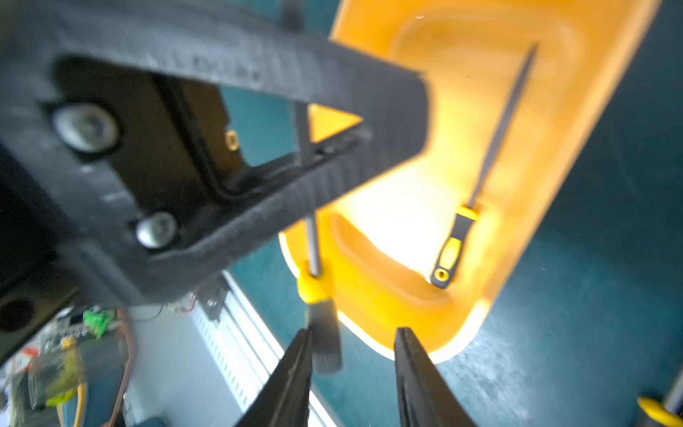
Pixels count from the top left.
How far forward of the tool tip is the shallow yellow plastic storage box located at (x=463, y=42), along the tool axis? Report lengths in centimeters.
16.3cm
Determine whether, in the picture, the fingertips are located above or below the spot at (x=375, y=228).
Below
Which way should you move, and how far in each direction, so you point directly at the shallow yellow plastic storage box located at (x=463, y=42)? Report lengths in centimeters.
Right 9.4cm / up 11.5cm
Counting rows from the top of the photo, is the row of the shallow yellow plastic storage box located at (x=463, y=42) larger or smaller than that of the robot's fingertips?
Smaller
